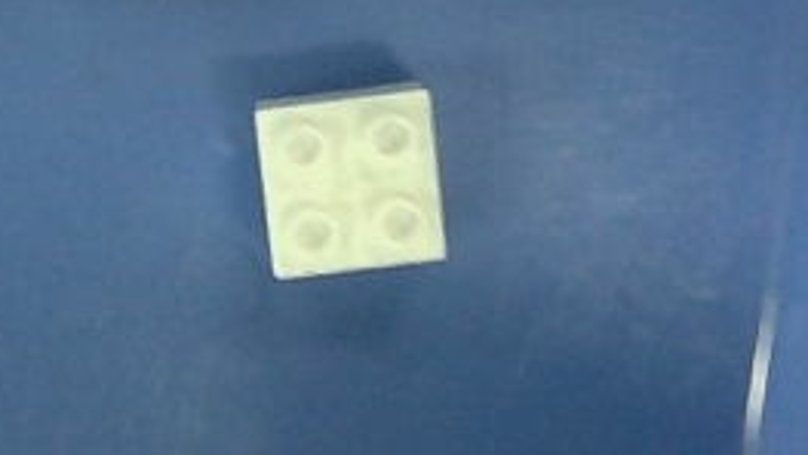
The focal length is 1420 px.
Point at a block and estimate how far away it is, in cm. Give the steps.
Pixel: (348, 158)
Edge pixels: (341, 94), (361, 268)
Size in the image = sqrt((361 - 341)**2 + (268 - 94)**2) = 175 px
Real size ~ 3.2 cm
Depth = focal length * real size / size in the image = 1420 * 3.2 / 175 = 26.0 cm
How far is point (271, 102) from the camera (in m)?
0.267
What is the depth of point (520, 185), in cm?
27.8
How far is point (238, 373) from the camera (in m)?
0.282
